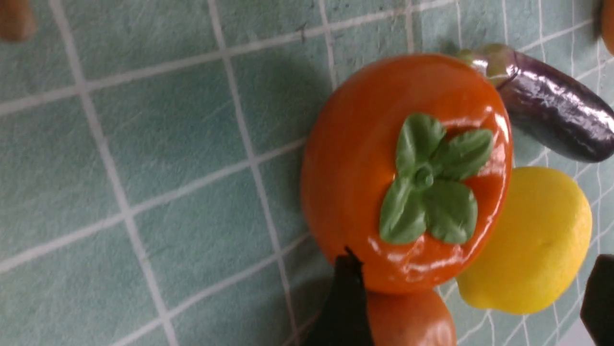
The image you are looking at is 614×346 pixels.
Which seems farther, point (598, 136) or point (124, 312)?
point (598, 136)

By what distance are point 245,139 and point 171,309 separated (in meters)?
0.066

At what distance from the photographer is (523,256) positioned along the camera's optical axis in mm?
212

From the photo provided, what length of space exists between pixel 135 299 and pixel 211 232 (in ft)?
0.108

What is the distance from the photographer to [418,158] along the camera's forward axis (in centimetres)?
14.1

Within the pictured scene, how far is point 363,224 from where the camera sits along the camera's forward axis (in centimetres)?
14.1

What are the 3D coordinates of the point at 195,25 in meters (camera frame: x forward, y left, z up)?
(0.144, 0.038, 0.051)

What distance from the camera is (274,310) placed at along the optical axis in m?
0.181

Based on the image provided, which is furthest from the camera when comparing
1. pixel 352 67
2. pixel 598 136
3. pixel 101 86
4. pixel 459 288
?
pixel 598 136

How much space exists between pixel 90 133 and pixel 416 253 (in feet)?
0.363

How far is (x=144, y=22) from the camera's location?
0.134 metres

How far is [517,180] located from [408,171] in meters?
0.118

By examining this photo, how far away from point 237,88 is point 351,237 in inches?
2.65

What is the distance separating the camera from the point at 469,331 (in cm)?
28.0

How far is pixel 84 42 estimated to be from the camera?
125 millimetres

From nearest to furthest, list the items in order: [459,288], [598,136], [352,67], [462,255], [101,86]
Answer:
1. [101,86]
2. [462,255]
3. [352,67]
4. [459,288]
5. [598,136]

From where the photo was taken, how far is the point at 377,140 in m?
0.136

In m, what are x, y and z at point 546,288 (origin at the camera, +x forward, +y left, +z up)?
(0.214, -0.117, -0.054)

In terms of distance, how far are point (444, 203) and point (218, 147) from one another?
3.19 inches

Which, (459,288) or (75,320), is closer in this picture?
(75,320)

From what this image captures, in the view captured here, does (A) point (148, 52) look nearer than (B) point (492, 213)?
Yes

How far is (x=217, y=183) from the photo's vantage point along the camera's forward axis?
0.157 m

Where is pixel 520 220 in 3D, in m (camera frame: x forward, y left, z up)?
(0.216, -0.105, -0.021)
